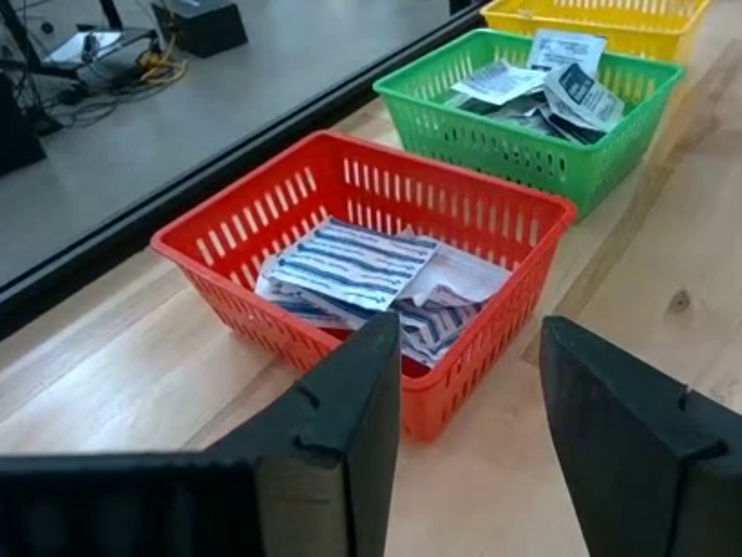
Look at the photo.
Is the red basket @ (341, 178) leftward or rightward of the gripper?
left
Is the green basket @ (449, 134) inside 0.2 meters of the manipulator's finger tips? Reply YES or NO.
NO
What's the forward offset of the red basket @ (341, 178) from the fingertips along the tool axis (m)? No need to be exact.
0.22 meters
